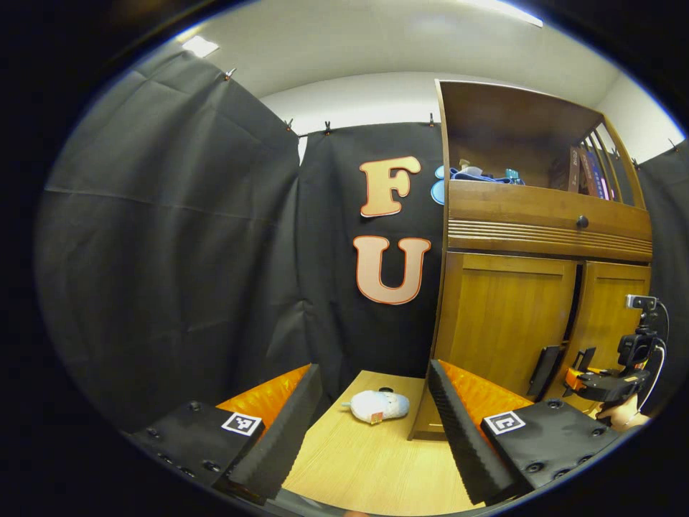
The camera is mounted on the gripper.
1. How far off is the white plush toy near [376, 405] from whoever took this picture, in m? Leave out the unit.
0.473
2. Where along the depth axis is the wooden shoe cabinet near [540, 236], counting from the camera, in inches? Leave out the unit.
9.8
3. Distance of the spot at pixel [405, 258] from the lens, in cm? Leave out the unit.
91.3
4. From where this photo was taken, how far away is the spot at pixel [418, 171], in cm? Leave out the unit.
90.2
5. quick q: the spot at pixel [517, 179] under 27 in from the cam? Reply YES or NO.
YES.
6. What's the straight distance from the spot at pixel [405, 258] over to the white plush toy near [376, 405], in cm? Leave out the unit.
63.8
